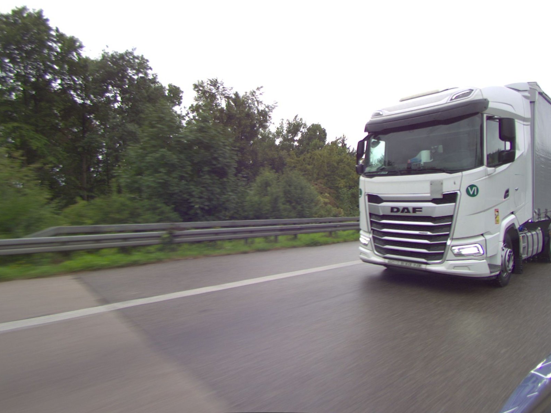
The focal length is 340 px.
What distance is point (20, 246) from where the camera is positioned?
697cm

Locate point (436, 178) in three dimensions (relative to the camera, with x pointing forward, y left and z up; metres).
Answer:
(6.10, -2.83, 0.48)

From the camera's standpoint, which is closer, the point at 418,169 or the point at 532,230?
the point at 418,169

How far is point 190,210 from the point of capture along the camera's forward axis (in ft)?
44.0

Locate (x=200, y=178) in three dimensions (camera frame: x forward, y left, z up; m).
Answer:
(13.92, 3.10, 1.11)

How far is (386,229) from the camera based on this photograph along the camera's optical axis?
685 centimetres

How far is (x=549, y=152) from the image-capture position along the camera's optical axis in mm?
8166

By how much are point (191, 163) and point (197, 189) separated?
258 cm

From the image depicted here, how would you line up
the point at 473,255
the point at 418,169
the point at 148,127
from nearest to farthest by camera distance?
the point at 473,255
the point at 418,169
the point at 148,127

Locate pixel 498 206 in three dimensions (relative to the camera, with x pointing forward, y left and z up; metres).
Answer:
(5.92, -3.79, 0.01)

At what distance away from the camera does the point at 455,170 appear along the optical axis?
19.2 feet

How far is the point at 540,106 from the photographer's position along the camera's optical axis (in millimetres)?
7753

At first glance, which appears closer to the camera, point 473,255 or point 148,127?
point 473,255

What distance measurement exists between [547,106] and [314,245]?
7.28m

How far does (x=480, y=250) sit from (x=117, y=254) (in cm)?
750

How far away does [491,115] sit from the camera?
19.5 feet

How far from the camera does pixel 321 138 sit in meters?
50.2

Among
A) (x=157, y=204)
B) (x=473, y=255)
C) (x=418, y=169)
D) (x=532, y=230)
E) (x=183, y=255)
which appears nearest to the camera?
(x=473, y=255)

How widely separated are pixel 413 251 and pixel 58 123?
44.2 meters

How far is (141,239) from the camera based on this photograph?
28.5ft

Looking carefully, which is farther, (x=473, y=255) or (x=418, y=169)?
(x=418, y=169)

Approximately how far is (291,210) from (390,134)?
10.8 metres

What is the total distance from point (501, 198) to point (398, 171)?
5.69 ft
